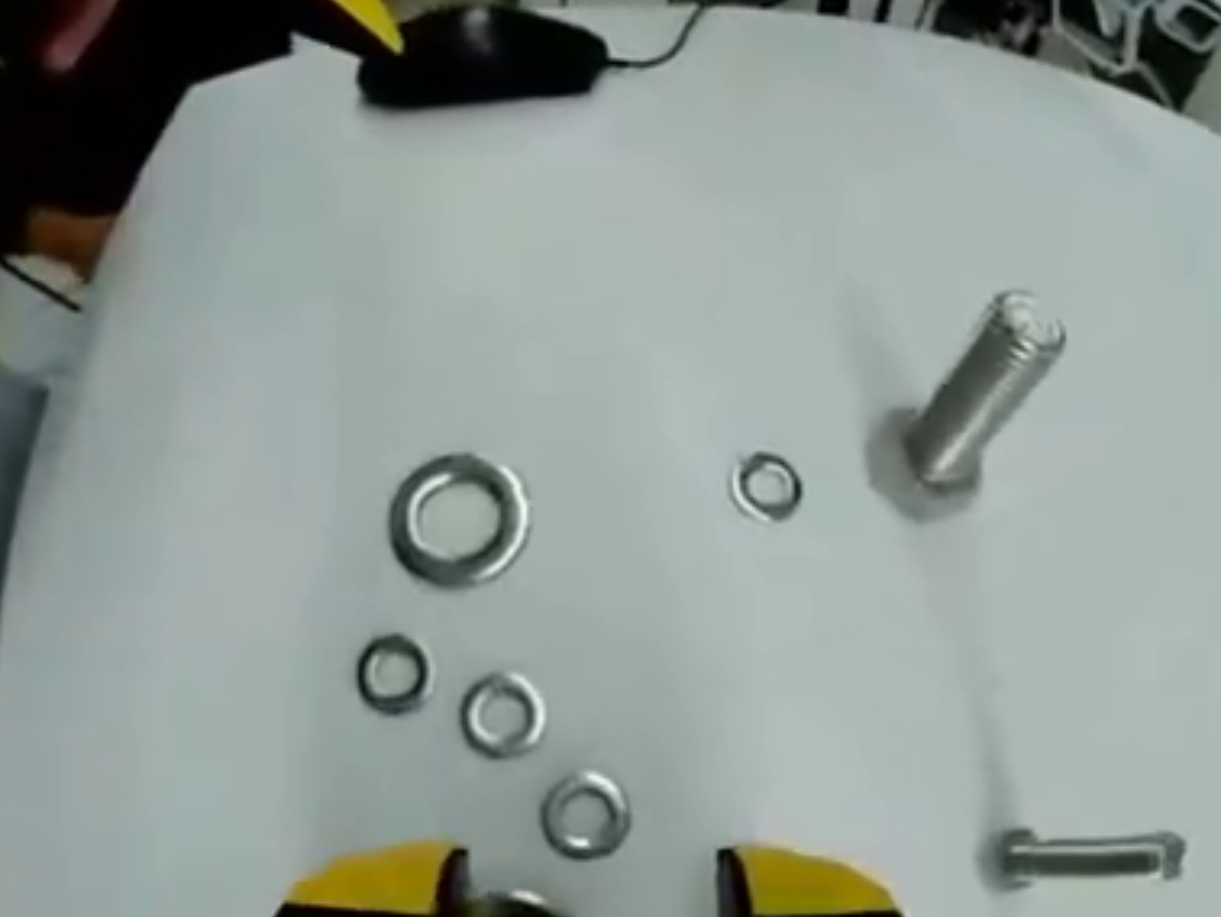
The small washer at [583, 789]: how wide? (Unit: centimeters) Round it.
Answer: 2 centimetres.
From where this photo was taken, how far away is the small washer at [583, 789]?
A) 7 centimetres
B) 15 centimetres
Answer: B
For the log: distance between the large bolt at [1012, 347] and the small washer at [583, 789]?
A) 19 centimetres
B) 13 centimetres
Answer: B
